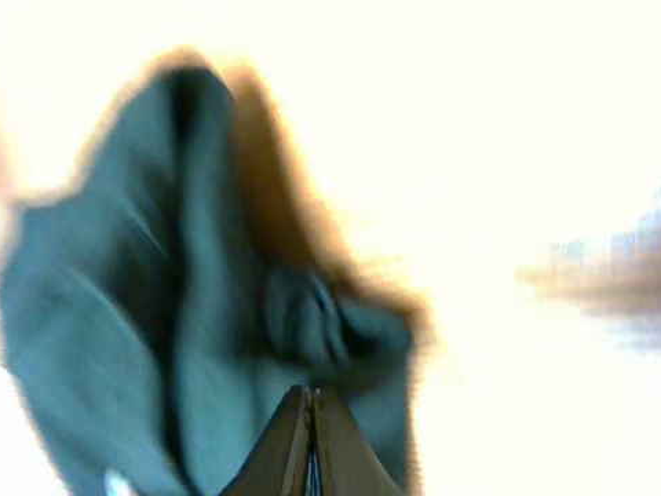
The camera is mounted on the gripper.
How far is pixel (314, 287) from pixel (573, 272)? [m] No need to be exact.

0.07 m

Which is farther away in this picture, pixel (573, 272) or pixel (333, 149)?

pixel (333, 149)

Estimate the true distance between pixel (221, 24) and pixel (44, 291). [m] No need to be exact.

0.10 m

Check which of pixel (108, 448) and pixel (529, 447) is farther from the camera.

pixel (108, 448)

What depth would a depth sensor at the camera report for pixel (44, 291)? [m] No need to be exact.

0.14 m

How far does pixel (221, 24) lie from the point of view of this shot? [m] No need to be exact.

0.14 m

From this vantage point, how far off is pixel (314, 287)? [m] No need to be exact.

0.14 m

